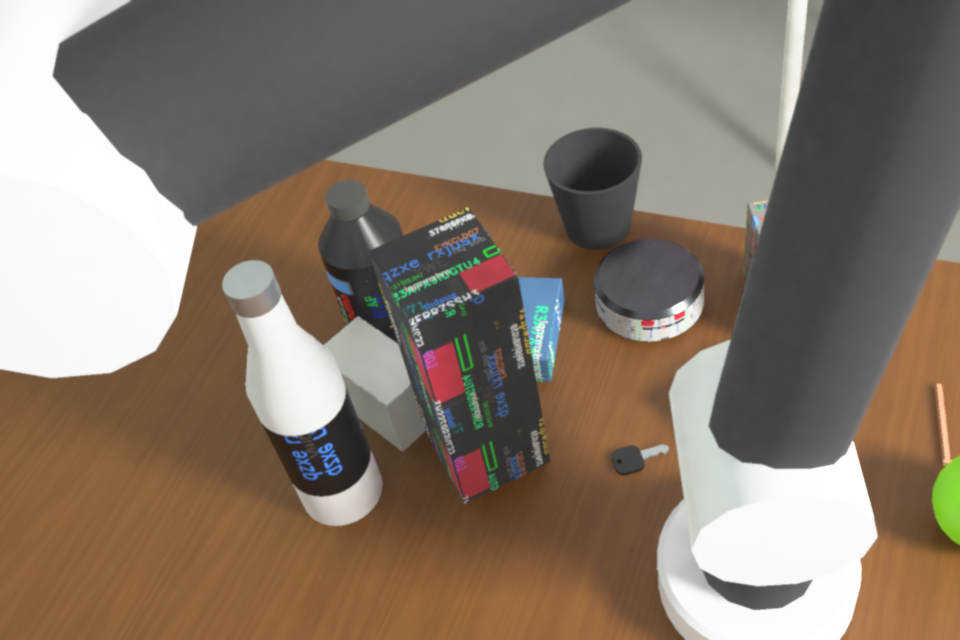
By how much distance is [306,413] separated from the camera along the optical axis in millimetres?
692

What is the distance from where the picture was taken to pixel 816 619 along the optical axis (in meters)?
0.662

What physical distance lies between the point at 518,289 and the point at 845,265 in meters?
0.249

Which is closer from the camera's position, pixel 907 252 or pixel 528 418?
pixel 907 252

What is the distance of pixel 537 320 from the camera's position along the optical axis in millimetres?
853

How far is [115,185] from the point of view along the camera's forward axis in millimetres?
327

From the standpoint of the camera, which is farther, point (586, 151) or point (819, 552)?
point (586, 151)

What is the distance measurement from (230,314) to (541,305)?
10.76 inches

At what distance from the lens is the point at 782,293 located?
0.474m

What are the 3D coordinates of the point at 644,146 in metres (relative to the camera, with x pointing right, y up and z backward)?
(0.301, 0.318, -2.026)

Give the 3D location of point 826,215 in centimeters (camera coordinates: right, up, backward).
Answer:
(13.5, 4.1, -42.9)

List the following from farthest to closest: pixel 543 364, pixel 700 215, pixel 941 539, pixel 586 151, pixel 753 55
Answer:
pixel 753 55
pixel 700 215
pixel 586 151
pixel 543 364
pixel 941 539

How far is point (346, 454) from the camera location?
741mm

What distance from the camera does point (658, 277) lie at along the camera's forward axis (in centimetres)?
85.5

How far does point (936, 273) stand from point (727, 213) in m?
1.037

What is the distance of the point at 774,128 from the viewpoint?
2.007 meters

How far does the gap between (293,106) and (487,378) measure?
1.284 ft
